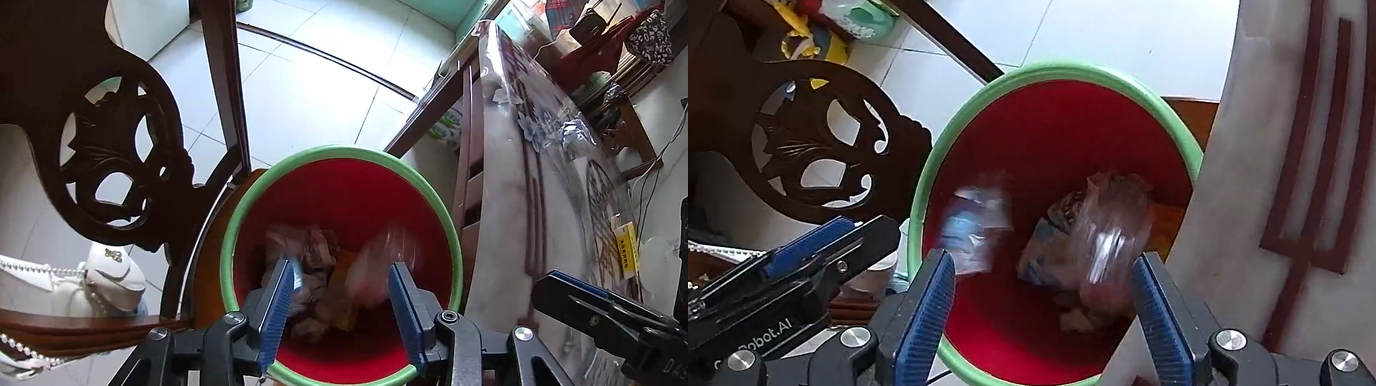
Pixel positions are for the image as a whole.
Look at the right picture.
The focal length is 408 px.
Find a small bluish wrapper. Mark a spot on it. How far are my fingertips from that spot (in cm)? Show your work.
Where the fingertips would meet: at (1041, 266), depth ≈ 12.9 cm
Small bluish wrapper: at (977, 224), depth ≈ 38.1 cm
Ahead = object depth - fingertip depth = 38.1 - 12.9 = 25.2 cm
Right of the fingertips ≈ -5.8 cm
Down from the fingertips ≈ 3.0 cm
Straight-line distance = √(ahead² + right² + down²) = √(25.2² + (-5.8)² + 3.0²) = 26.0 cm
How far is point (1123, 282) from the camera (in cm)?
40.2
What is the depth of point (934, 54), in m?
1.342
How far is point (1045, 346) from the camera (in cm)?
33.3
